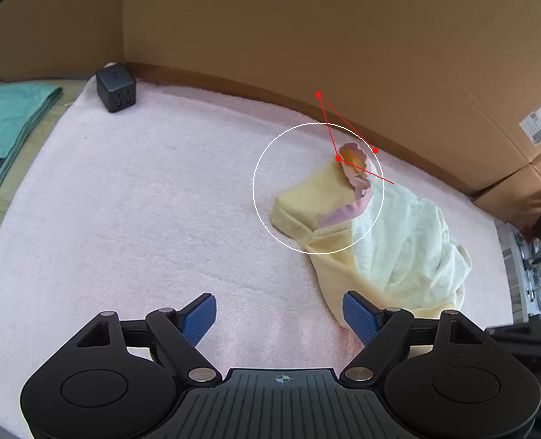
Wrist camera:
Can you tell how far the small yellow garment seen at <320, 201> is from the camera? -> Estimated at 27.1 centimeters.
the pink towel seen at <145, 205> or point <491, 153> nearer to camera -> Looks like the pink towel seen at <145, 205>.
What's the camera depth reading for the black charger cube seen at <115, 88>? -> 24.2 centimeters.
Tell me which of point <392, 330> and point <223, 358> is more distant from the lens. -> Farther: point <223, 358>
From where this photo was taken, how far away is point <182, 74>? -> Looks like 29.1 centimeters.
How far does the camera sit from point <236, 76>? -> Roughly 29.0 centimeters from the viewpoint.
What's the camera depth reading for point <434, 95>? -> It's 25.4 centimeters away.
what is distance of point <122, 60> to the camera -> 26.2 centimeters from the camera.
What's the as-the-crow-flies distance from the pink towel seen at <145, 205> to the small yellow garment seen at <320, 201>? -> 17.7 centimeters or so.
